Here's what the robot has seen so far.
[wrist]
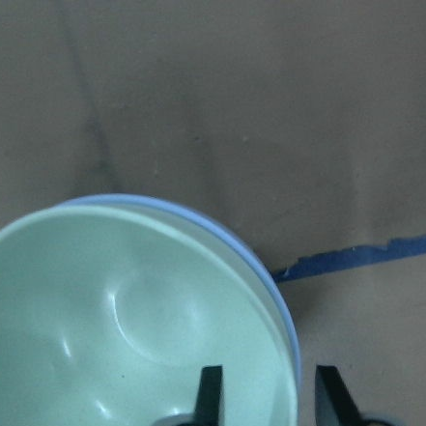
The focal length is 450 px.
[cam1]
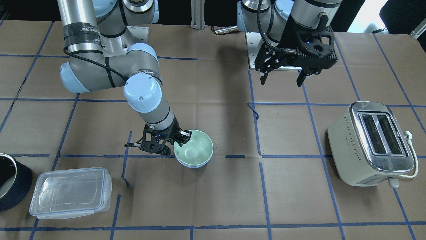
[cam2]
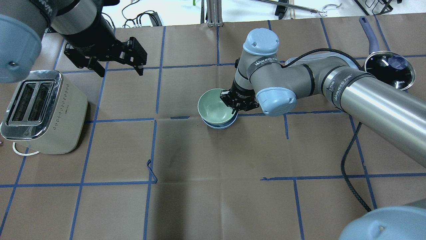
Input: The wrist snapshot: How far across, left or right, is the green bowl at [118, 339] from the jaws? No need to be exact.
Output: Left 7 cm
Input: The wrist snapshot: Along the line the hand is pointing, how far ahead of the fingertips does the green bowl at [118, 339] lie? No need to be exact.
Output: 6 cm
